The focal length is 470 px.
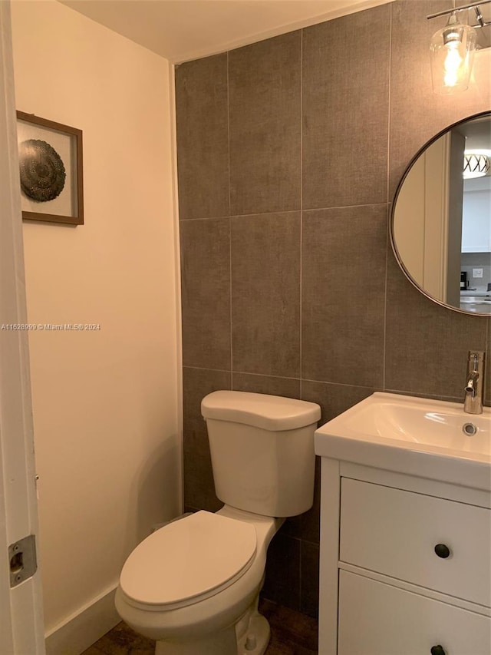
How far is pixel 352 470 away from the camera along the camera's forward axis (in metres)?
1.21

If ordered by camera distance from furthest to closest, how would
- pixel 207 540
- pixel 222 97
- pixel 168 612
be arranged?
1. pixel 222 97
2. pixel 207 540
3. pixel 168 612

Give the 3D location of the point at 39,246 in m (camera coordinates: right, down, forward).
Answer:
(-0.65, -0.25, 1.48)

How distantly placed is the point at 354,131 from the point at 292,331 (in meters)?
0.72

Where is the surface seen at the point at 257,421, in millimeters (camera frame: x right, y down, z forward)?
(40, 317, 1598)

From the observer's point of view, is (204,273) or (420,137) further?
(204,273)

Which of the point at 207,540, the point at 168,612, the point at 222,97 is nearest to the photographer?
the point at 168,612

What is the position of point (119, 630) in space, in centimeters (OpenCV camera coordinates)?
(-48, 114, 178)

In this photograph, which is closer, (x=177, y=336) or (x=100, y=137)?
(x=100, y=137)

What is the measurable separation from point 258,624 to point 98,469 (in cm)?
81

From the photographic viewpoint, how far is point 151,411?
195 cm

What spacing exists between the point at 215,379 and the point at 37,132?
110cm

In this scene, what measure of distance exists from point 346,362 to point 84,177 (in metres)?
1.11

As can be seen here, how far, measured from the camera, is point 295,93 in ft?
5.53

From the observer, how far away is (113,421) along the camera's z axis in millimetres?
1783

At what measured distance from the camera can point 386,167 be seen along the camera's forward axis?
1.54 meters

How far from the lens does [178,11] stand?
158 centimetres

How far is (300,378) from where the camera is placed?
5.81ft

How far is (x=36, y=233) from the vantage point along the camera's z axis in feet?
4.82

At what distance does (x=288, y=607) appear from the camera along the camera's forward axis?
186 centimetres

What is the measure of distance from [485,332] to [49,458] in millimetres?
1436

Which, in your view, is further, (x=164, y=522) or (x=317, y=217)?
(x=164, y=522)

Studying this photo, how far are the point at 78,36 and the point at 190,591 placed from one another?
1747 millimetres
